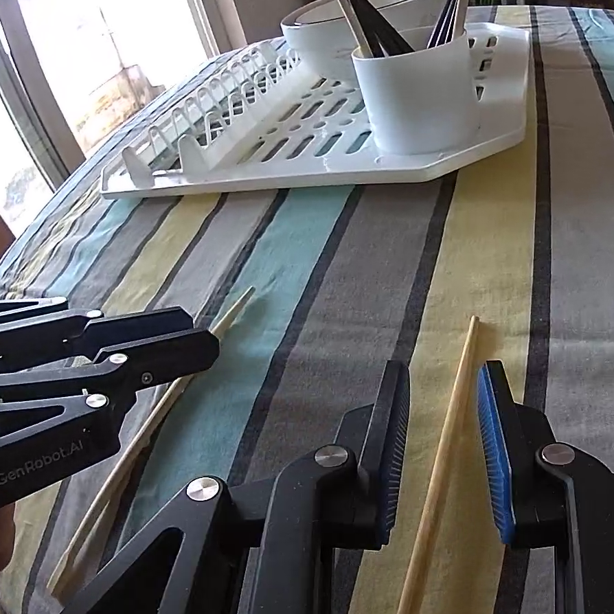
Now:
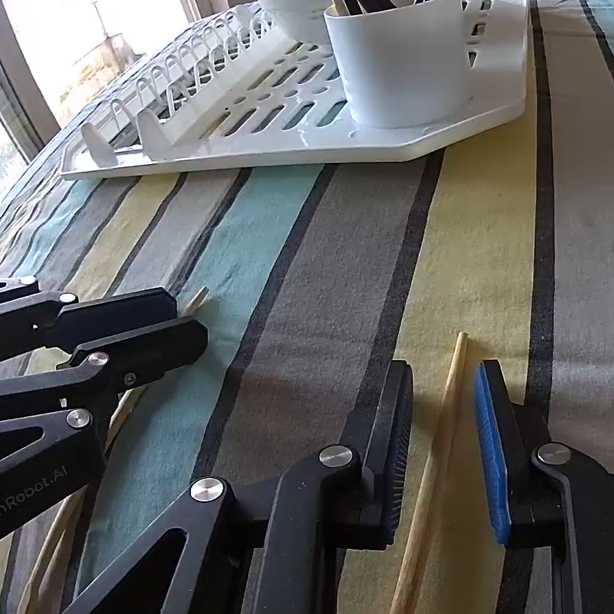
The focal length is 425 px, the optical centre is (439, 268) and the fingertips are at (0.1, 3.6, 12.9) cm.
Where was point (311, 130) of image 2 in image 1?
[340, 156]
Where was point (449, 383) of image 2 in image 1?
[463, 356]
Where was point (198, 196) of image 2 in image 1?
[240, 212]
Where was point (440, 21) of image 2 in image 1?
[452, 62]
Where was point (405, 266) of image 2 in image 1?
[426, 267]
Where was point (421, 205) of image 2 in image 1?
[438, 218]
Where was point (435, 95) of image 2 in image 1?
[448, 125]
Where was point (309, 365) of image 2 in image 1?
[346, 347]
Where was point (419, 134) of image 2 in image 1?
[435, 159]
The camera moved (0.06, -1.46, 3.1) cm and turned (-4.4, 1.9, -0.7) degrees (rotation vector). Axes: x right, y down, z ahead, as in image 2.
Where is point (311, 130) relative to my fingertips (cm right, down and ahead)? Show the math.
Same point in image 1: (340, 156)
Lens distortion: too large to triangulate
Depth ≈ 20.9 cm
Right of the camera ≈ -6.8 cm
Down from the camera ≈ -7.3 cm
Offset = (right, down, depth) - fingertips = (-6.8, -7.3, 20.9) - (0.1, 3.6, 12.9) = (-6.9, -10.9, 8.0) cm
Between the fingers? no
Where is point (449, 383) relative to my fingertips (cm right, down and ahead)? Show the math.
Same point in image 1: (463, 356)
Lens distortion: small
With the camera's turn undone = (463, 356) rotated by (4.4, -1.9, 0.7) degrees = (448, 323)
Parallax in y = 323 - 383 = -60 px
Pixels from centre = 323 - 268 = 55 px
Depth = (focal length × move down - pixels from centre × move ahead) / parallax = (425 × (-1.46) - 55 × 3.1) / (-60) = (-620.5 - 170.5) / (-60) = -791 / (-60) = 13.2 cm
Right of the camera = (x - centre x) × depth / focal length = (449 - 439) × 13.2 / 425 = 0.3 cm
Down from the camera = (y - centre y) × depth / focal length = (383 - 268) × 13.2 / 425 = 3.6 cm
Offset = (right, down, depth) - fingertips = (0.3, 3.6, 13.2) - (0.1, 3.6, 12.9) = (0.2, 0.0, 0.3) cm
Between the fingers? yes
